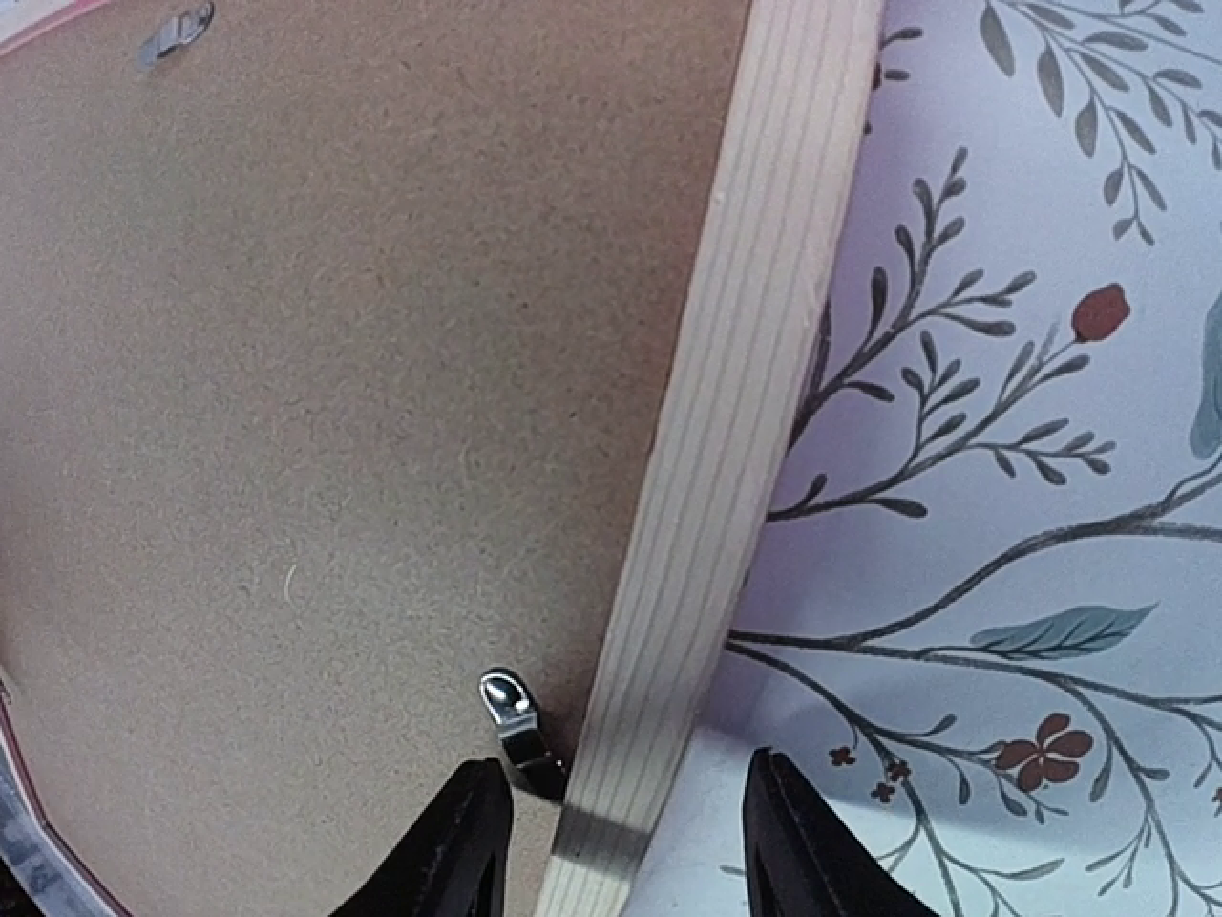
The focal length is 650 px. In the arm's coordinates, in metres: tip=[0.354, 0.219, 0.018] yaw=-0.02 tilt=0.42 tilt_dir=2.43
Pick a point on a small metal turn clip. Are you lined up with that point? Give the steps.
Small metal turn clip: pixel (510, 705)
Going straight down, the gripper lands at: (626, 783)
Error right in the image ≈ -0.021 m
Error up in the image ≈ 0.009 m
Image right, in the arm's axes = (cos(yaw), sin(yaw)) = (cos(-0.02), sin(-0.02)) = (1.000, -0.020)
Image up, in the arm's axes = (-sin(yaw), cos(yaw)) = (0.020, 1.000)
Move = error right × image right + error up × image up = -0.021 × (1.000, -0.020) + 0.009 × (0.020, 1.000) = (-0.021, 0.009) m
New position = tip + move = (0.354, 0.219) + (-0.021, 0.009) = (0.333, 0.228) m
Distance to move = √((-0.021)² + 0.009²) = 0.023 m
Lined up (within 0.02 m)? 0.023 ≥ 0.02, so no
